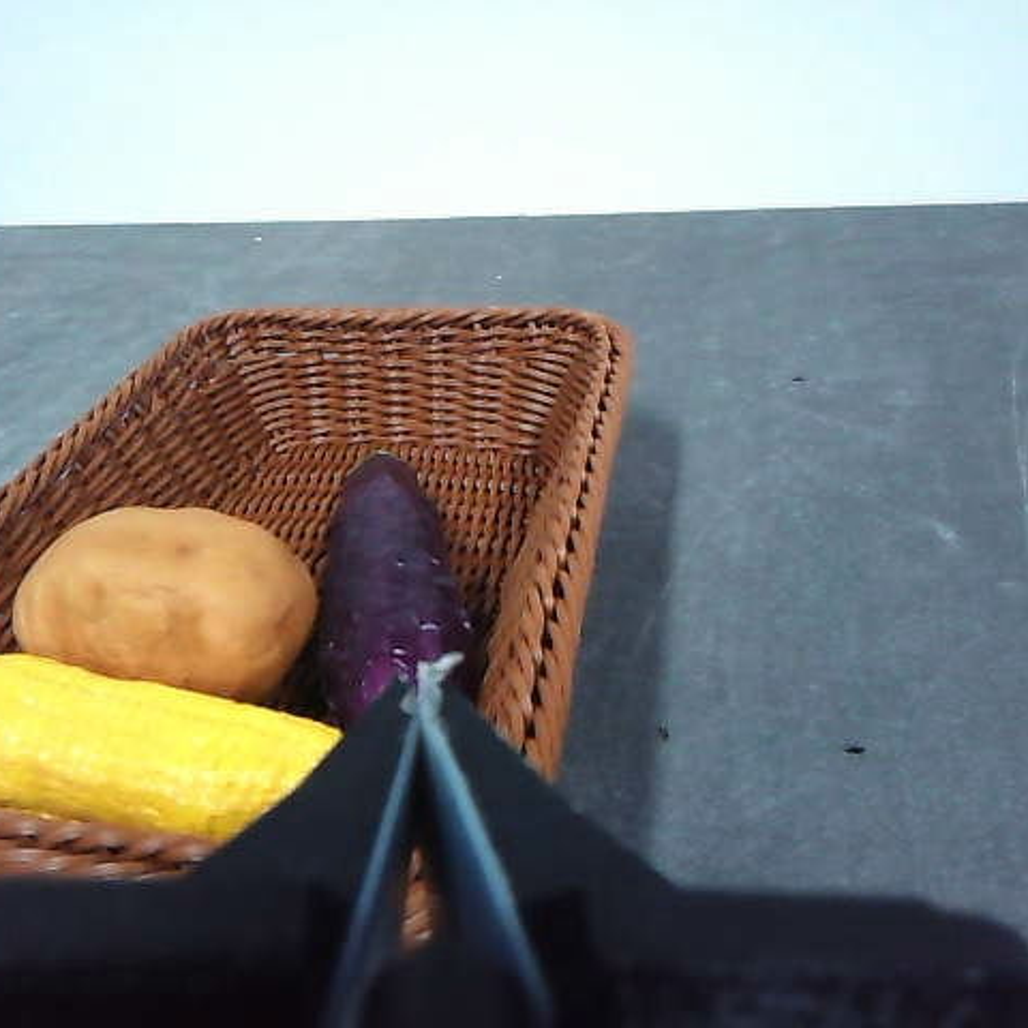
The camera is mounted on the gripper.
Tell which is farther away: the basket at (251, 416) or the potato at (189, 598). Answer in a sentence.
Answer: Seen from the camera, of the basket at (251, 416) and the potato at (189, 598) the further one is the basket.
